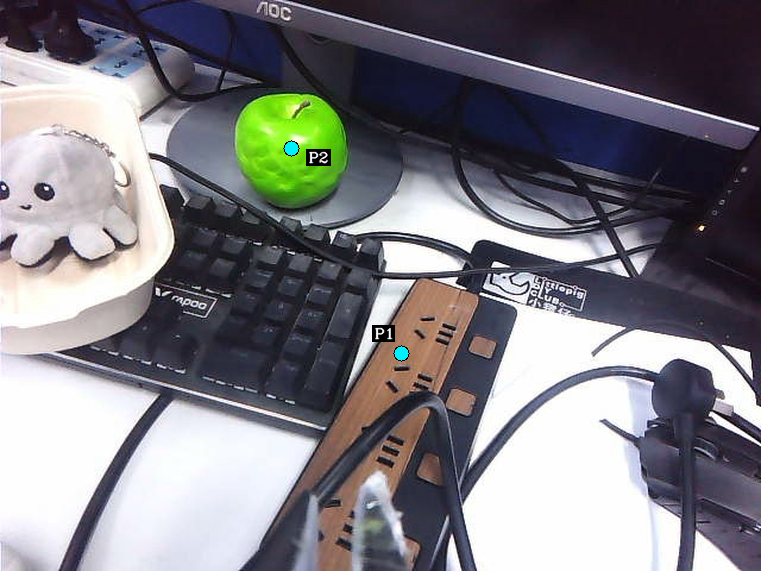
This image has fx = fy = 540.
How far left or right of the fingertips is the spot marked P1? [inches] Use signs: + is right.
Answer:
0.5
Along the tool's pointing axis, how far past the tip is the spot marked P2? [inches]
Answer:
11.5
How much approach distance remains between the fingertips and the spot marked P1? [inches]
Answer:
7.2
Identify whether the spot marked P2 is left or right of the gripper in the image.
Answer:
left
